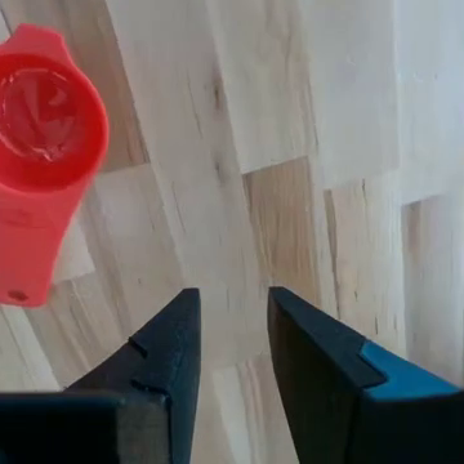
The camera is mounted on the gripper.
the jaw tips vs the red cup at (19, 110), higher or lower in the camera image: lower
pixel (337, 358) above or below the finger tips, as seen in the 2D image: below
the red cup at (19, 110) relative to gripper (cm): 9.1 to the left, 4.3 up and 9.6 forward
